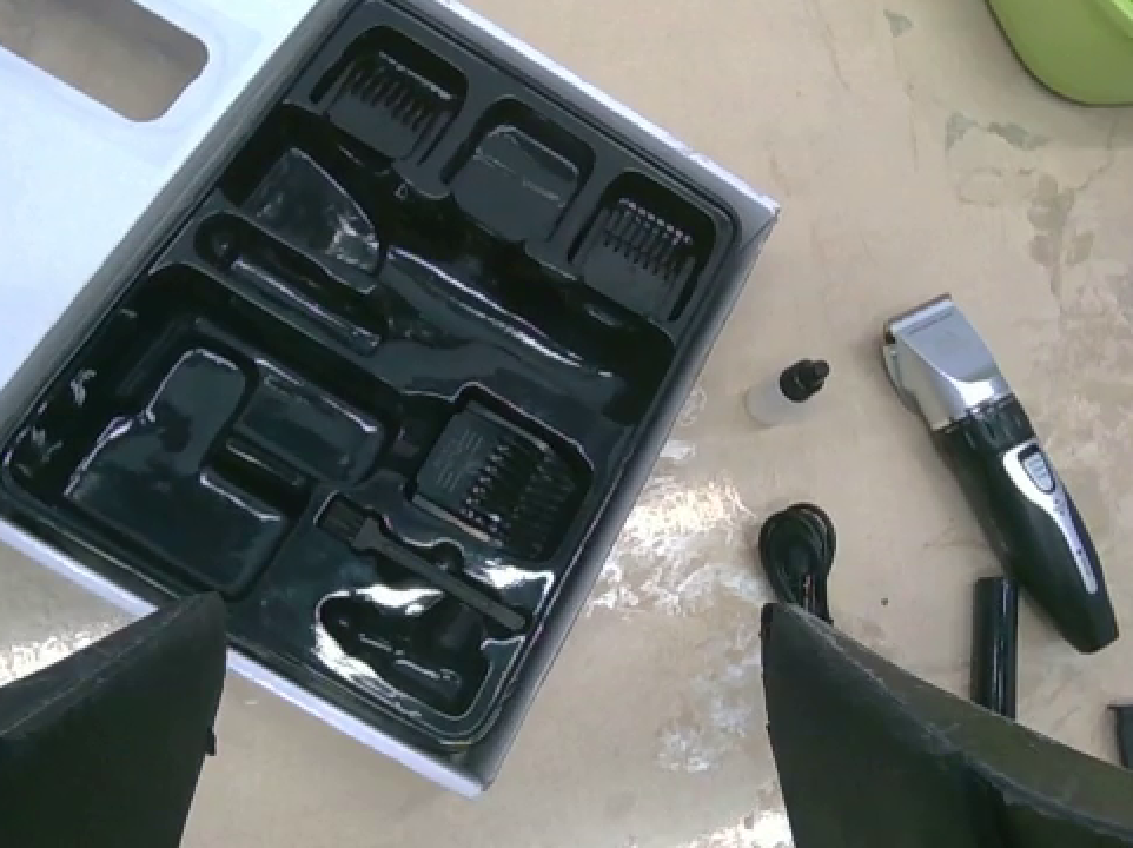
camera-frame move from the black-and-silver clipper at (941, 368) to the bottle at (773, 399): 8 cm left, 1 cm down and 1 cm forward
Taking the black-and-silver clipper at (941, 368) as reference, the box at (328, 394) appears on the left side in the photo.
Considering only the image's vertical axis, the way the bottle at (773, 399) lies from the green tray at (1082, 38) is down.
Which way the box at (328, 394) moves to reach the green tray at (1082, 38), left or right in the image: right.
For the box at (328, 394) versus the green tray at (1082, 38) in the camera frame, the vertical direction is down.
